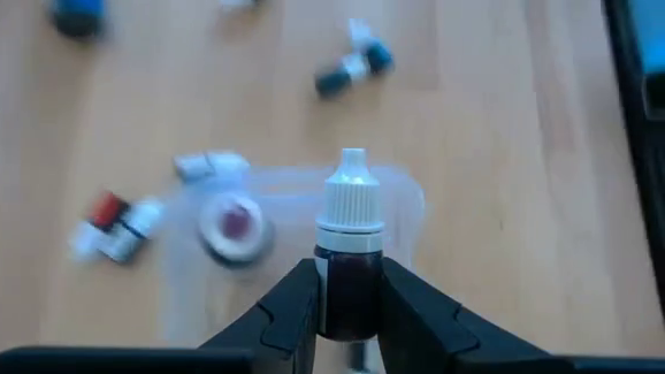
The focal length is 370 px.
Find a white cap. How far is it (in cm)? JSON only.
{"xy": [349, 220], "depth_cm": 9.5}
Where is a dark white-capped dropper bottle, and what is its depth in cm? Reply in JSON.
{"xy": [349, 253], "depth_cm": 9.5}
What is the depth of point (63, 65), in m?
0.274
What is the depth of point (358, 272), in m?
0.094
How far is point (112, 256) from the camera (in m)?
0.232
